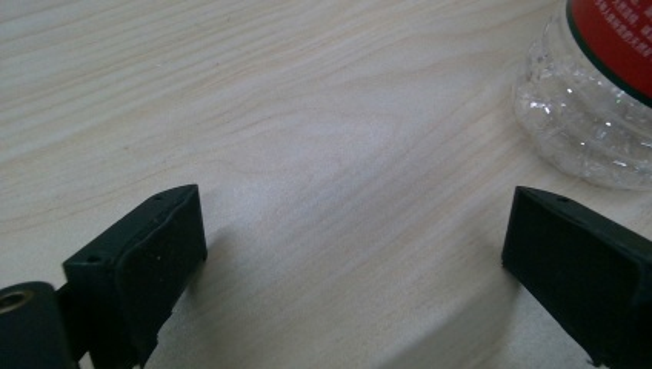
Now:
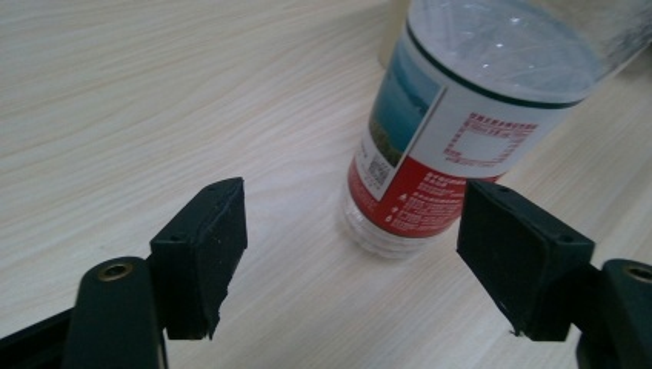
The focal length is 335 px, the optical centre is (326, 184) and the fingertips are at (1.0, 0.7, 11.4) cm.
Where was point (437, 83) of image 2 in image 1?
out of view
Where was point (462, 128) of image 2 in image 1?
out of view
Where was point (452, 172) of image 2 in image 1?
out of view
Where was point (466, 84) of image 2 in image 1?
out of view
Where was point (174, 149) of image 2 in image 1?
[236, 16]
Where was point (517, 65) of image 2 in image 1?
out of view
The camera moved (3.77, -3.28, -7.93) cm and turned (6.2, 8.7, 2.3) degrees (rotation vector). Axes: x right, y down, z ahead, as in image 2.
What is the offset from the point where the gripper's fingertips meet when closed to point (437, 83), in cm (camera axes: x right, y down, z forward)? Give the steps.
Match in image 1: out of view, so can't triangulate
Depth ≈ 10.8 cm
Right of the camera = (x − centre x) × depth / focal length = (437 − 326) × 10.8 / 335 = 3.6 cm
Down from the camera = (y − centre y) × depth / focal length = (83 − 184) × 10.8 / 335 = -3.3 cm
Offset = (right, down, depth) − fingertips = (3.6, -3.3, 10.8) − (1.0, 0.7, 11.4) = (2.6, -4.0, -0.6) cm
Between the fingers? no
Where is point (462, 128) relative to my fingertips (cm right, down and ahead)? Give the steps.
Match in image 1: out of view, so can't triangulate
Depth ≈ 11.2 cm
Right of the camera = (x − centre x) × depth / focal length = (462 − 326) × 11.2 / 335 = 4.5 cm
Down from the camera = (y − centre y) × depth / focal length = (128 − 184) × 11.2 / 335 = -1.9 cm
Offset = (right, down, depth) − fingertips = (4.5, -1.9, 11.2) − (1.0, 0.7, 11.4) = (3.5, -2.6, -0.2) cm
Between the fingers? no
